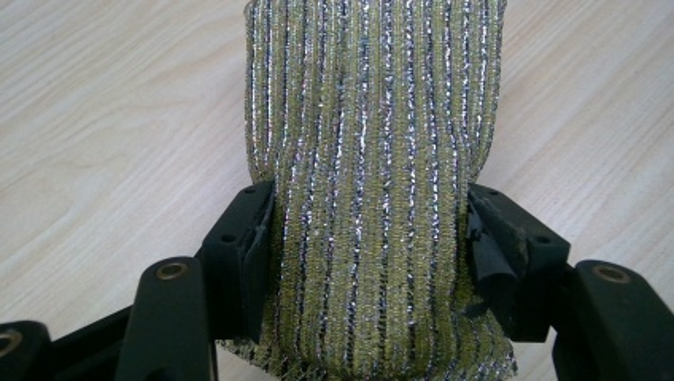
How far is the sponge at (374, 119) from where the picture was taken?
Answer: 9.0 centimetres
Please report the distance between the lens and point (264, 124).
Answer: 10.3 centimetres
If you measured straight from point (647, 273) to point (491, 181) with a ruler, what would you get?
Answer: 7.0 centimetres
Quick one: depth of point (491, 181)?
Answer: 15.2 centimetres
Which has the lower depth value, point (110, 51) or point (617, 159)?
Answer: Point (617, 159)
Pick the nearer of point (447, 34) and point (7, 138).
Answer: Point (447, 34)
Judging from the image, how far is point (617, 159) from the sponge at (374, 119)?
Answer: 13.0 centimetres
